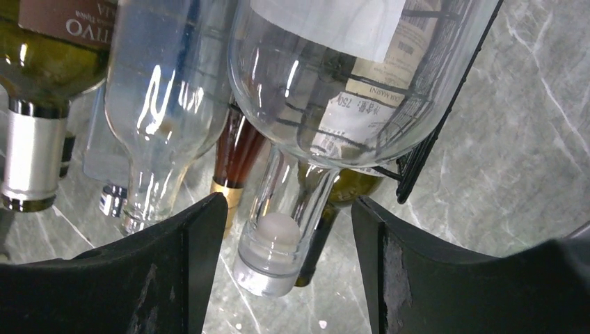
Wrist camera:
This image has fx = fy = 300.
To line the gripper up with the dark green wine bottle at column 357, row 182, it needs to move 4.7 cm right.
The approach depth from the fingertips to the dark green wine bottle at column 357, row 182 is about 5.3 cm.
